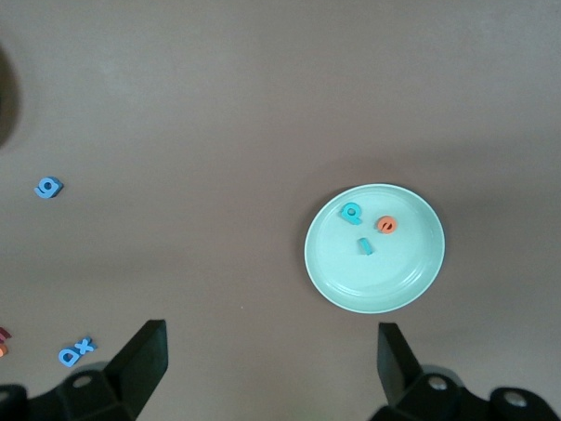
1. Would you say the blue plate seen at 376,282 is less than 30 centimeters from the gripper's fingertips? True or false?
false
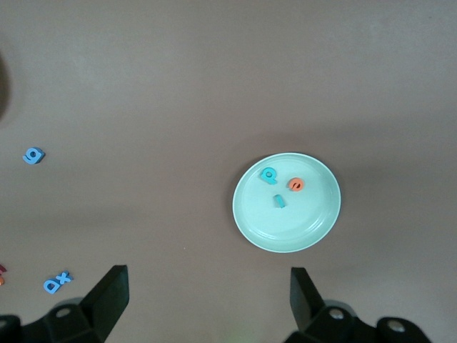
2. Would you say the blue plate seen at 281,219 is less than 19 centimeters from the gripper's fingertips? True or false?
false
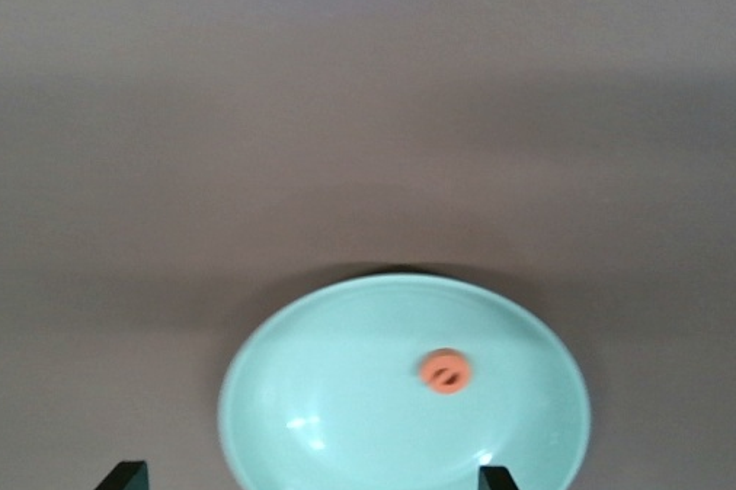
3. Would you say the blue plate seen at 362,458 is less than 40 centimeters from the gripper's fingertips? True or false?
true
